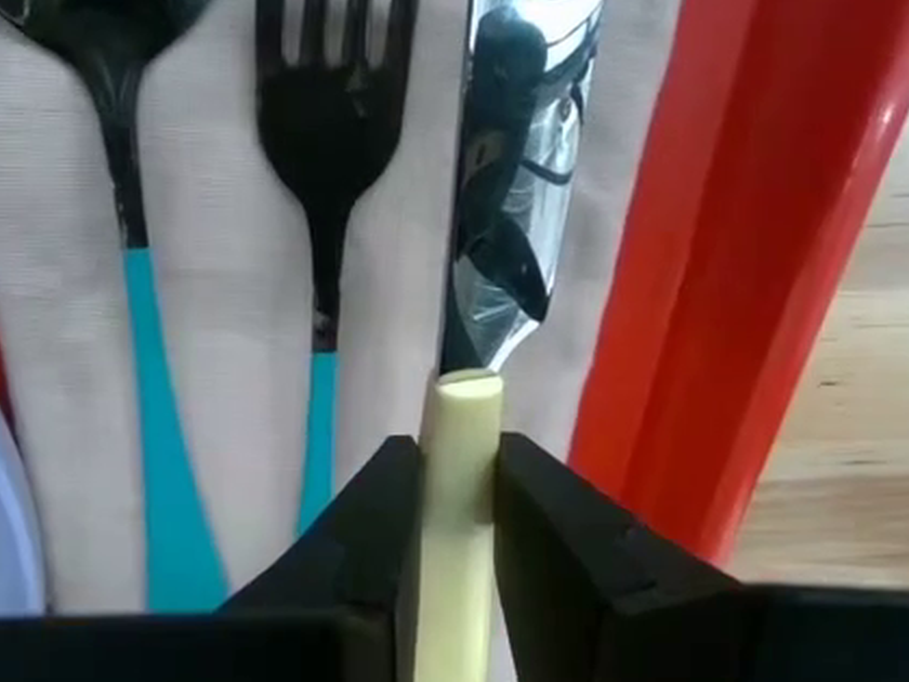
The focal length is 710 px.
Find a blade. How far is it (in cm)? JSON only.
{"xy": [496, 276], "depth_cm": 13.5}
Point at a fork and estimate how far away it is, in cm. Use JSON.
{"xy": [334, 100], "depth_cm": 12.5}
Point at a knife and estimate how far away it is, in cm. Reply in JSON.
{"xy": [511, 167], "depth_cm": 12.9}
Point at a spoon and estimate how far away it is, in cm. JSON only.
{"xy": [100, 81], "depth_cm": 11.7}
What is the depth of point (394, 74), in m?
0.124
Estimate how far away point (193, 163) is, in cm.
12.5
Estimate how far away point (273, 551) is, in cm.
17.1
